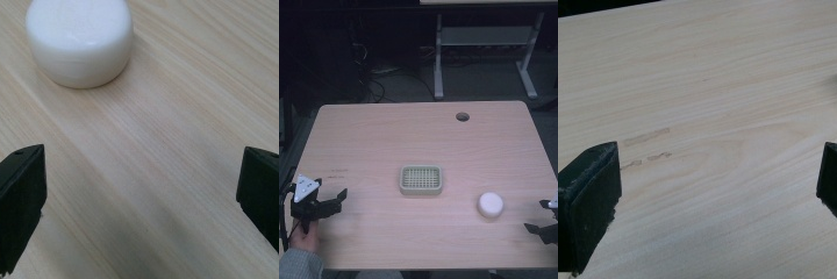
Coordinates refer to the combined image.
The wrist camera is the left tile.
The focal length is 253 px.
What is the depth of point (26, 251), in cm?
12.6
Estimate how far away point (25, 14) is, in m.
0.19
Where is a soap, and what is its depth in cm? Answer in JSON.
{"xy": [79, 39], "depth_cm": 13.8}
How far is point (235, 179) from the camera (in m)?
0.15
